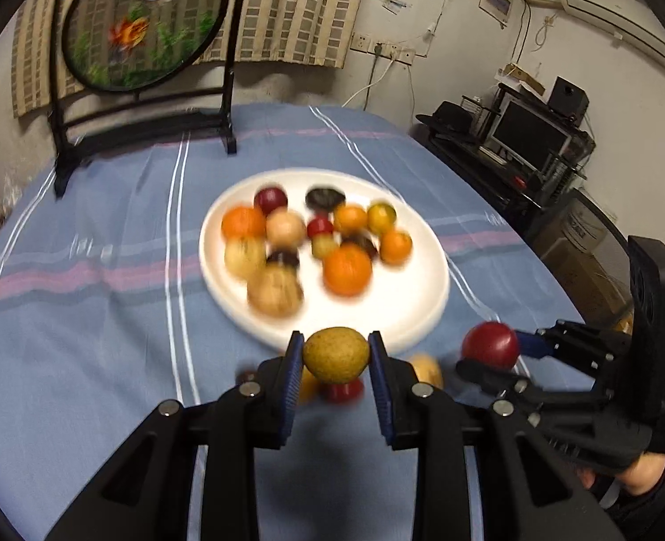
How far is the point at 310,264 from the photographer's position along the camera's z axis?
0.275m

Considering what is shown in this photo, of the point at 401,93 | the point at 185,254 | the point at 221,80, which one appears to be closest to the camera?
the point at 185,254

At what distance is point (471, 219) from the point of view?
39.9 cm

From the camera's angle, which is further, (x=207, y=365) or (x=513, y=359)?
(x=207, y=365)

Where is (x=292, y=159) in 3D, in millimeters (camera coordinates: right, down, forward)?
(-66, -182, 417)

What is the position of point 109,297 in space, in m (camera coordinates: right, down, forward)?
(-0.207, 0.026, 0.189)

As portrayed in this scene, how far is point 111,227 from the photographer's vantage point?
0.251 meters

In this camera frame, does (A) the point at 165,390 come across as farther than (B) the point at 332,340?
Yes

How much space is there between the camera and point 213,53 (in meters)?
0.694

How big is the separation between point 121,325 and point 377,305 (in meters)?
0.236

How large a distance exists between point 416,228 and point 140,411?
0.340 metres

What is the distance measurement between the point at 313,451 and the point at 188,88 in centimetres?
117.0

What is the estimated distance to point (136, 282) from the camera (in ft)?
0.717

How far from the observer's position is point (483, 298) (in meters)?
0.294

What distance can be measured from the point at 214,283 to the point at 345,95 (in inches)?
46.02

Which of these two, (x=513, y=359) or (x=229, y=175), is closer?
(x=513, y=359)

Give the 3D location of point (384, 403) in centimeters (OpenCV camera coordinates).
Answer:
(1.6, 4.2, 7.8)

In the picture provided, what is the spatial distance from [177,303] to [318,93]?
44.08 inches

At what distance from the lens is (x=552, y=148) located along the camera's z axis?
3.013 ft

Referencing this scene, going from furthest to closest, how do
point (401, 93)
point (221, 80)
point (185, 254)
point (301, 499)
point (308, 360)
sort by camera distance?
point (401, 93) > point (221, 80) > point (185, 254) > point (301, 499) > point (308, 360)

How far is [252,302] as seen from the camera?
0.204 meters

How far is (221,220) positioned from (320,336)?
0.658 ft

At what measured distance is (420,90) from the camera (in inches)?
44.24
